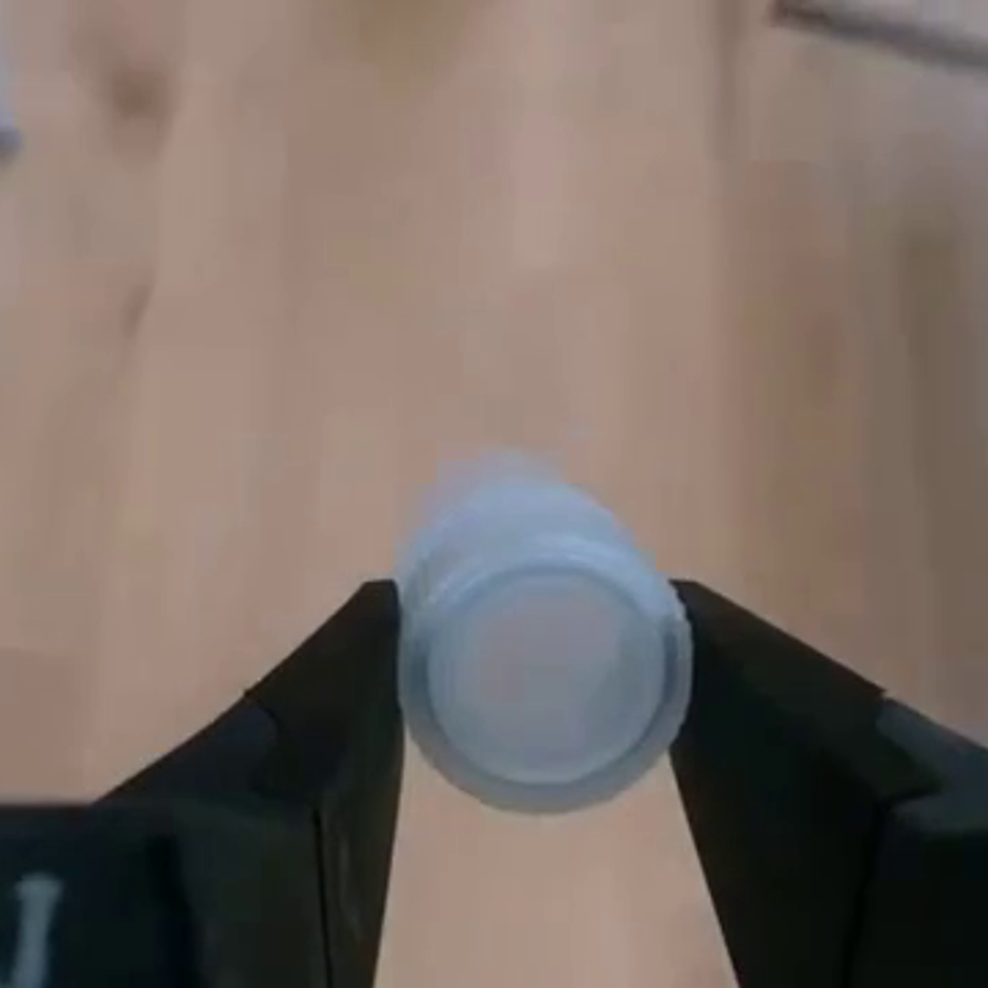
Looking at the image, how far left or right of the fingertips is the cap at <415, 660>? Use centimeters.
left by 1.2 cm
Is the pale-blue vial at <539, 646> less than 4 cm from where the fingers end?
yes
